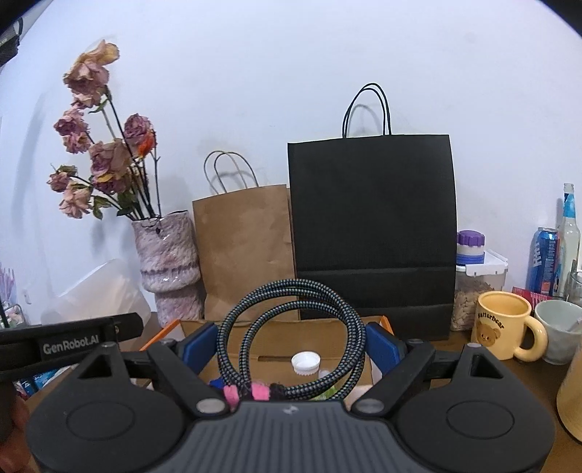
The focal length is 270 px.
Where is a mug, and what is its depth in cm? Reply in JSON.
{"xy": [506, 324], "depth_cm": 28.4}
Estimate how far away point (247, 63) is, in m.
0.448
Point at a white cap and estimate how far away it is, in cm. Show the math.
Pixel: (306, 362)
Edges: (291, 363), (319, 363)
Apparent size = 319 − 291 = 28 px
Real size ≈ 3.9 cm
Depth = focal length × real size ÷ apparent size = 270 × 3.9 ÷ 28 = 37.6 cm
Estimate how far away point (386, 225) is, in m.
0.377
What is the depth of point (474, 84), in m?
0.358
